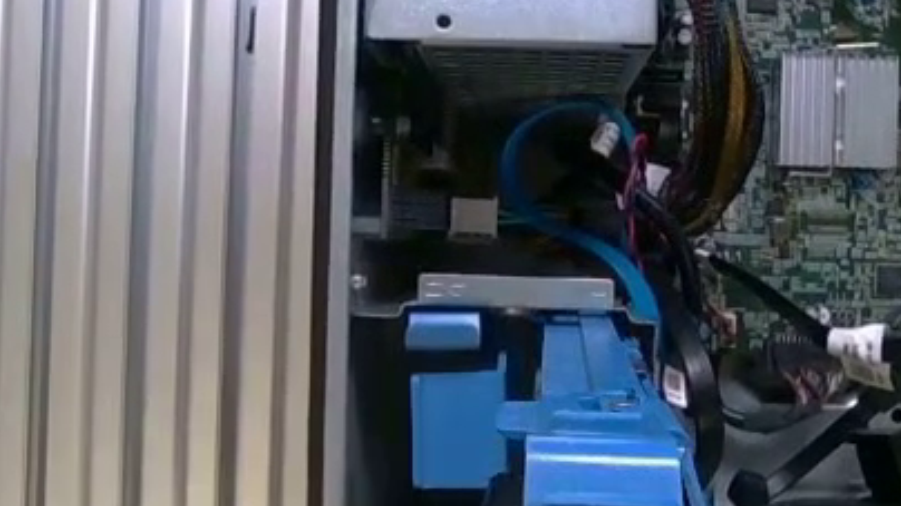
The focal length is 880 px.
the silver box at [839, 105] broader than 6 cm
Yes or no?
no
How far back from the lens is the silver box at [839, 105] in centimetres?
32.3 cm
